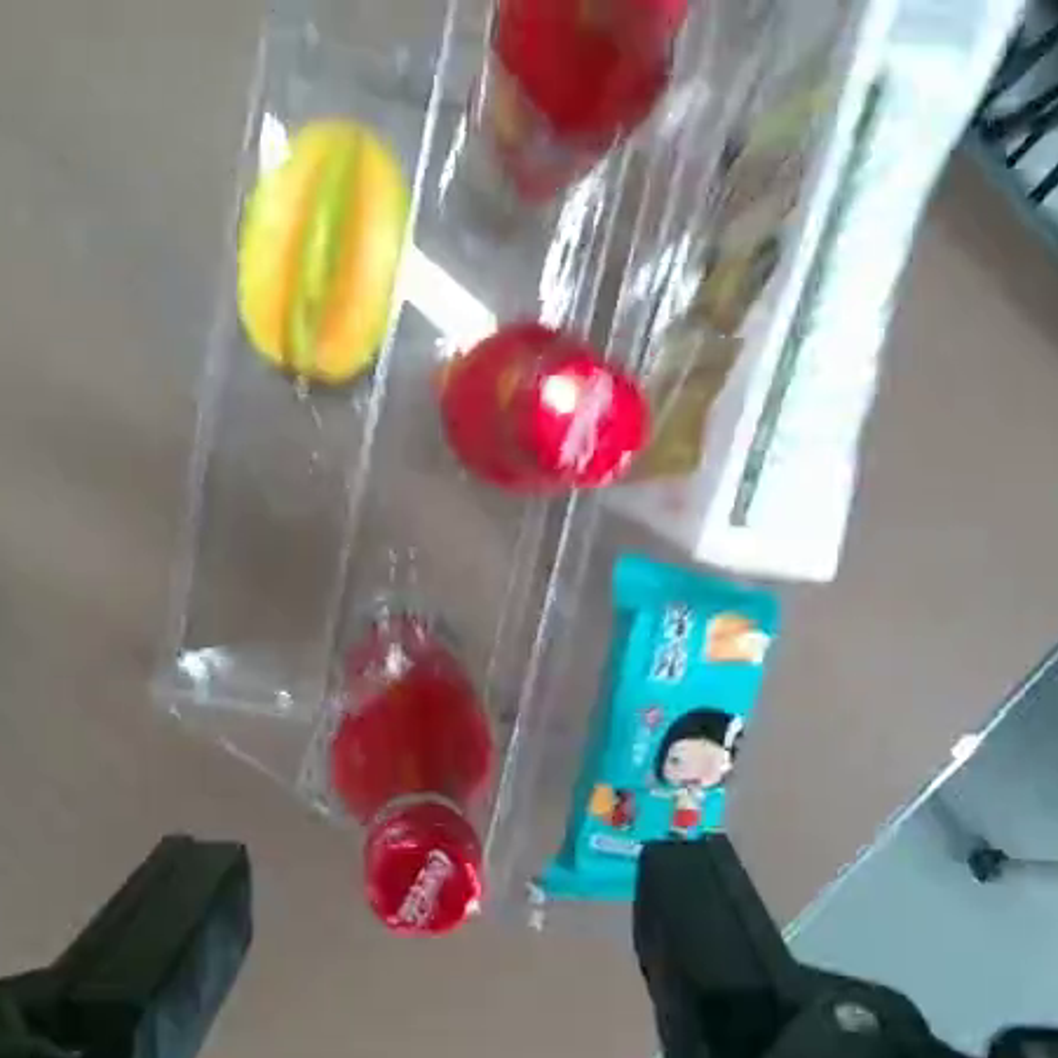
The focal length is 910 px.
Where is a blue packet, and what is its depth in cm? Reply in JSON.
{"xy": [695, 634], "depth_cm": 28.2}
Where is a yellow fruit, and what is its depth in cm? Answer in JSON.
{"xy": [324, 216], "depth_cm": 35.7}
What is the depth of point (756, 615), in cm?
28.5
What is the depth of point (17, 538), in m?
0.428
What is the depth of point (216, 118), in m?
0.403
